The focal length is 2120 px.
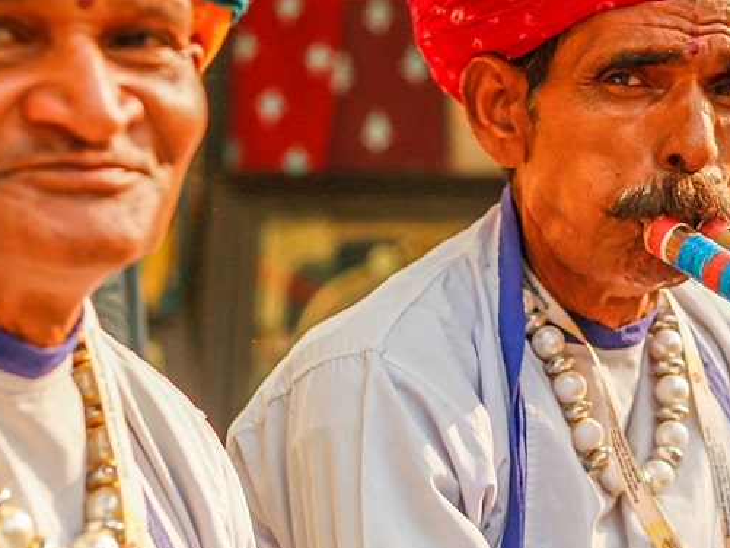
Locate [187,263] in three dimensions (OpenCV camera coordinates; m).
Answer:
(-0.61, -0.04, 7.45)

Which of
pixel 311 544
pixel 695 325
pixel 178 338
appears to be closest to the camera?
pixel 311 544

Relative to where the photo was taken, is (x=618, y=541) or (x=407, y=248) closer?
(x=618, y=541)

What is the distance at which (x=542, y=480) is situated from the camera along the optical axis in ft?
8.25

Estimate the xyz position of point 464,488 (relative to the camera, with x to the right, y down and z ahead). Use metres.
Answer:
(0.11, 0.24, 2.41)

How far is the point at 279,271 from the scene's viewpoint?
751 cm

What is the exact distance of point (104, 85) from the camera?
172 centimetres

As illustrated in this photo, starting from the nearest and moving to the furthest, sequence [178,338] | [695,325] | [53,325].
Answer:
[53,325] → [695,325] → [178,338]

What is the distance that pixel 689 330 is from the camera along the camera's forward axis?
278 cm

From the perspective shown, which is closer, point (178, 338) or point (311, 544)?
point (311, 544)

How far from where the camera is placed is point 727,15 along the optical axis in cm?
263

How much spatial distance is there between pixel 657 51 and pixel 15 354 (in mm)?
1091

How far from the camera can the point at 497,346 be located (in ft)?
8.43

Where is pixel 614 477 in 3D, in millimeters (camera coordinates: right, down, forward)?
(299, 245, 2545)

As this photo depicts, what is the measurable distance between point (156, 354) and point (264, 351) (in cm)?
110

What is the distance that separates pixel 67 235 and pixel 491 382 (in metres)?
0.90

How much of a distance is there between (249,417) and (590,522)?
17.0 inches

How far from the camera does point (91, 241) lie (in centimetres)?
173

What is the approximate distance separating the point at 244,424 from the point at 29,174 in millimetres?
921

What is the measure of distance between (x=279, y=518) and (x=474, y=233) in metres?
0.46

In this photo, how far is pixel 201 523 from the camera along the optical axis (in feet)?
6.49

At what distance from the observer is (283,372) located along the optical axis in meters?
2.56

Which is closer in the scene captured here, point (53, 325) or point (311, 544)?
point (53, 325)
